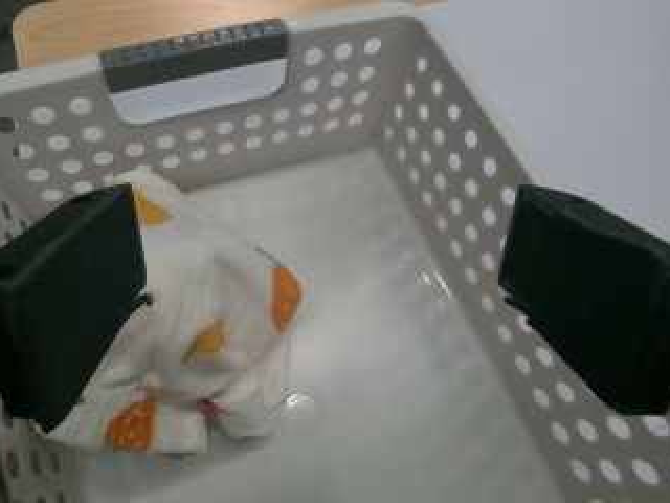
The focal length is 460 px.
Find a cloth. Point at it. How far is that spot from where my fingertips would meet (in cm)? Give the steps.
Where the fingertips would meet: pixel (309, 231), depth ≈ 10.8 cm
Cloth: pixel (195, 363), depth ≈ 15.8 cm
Forward = object depth - fingertip depth = 15.8 - 10.8 = 5.0 cm
Right of the fingertips ≈ -3.7 cm
Down from the fingertips ≈ 4.3 cm
Straight-line distance = √(forward² + right² + down²) = √(5.0² + (-3.7)² + 4.3²) = 7.6 cm
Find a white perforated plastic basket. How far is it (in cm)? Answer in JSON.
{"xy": [361, 168], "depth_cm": 26.4}
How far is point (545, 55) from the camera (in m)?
0.32
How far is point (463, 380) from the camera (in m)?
0.22
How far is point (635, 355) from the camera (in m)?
0.07
